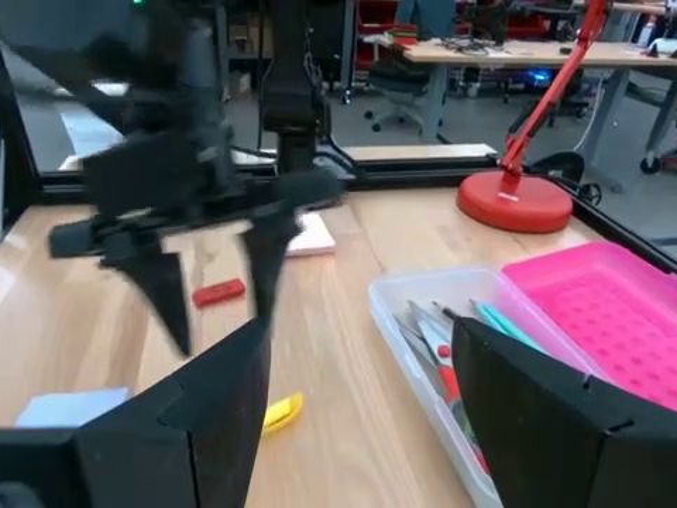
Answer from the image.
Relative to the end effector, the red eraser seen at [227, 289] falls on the left.
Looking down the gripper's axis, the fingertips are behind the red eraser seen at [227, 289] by 0.31 meters.
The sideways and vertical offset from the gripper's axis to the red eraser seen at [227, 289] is 0.10 meters to the left and 0.13 meters down.
